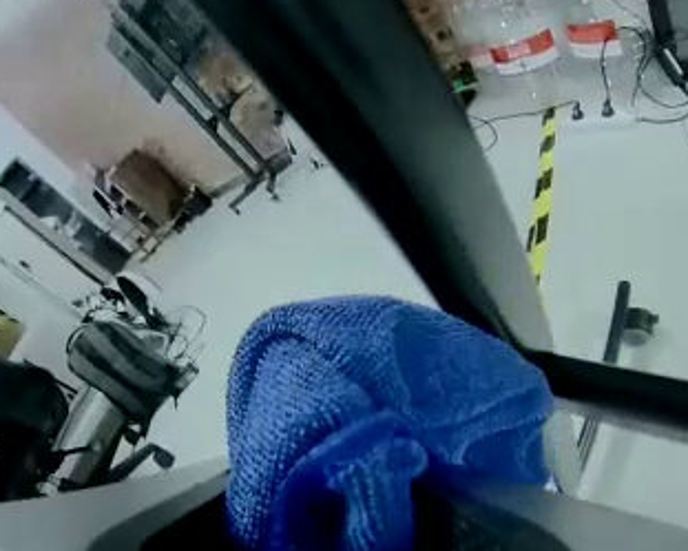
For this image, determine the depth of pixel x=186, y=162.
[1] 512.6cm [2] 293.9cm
2
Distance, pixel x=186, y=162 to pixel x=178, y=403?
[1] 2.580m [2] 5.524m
1
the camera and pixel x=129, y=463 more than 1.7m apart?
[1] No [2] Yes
1
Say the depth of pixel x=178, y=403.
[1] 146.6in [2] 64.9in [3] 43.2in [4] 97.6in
3
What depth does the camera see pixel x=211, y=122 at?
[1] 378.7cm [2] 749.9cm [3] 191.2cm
3
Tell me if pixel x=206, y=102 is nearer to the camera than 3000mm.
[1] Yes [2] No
1
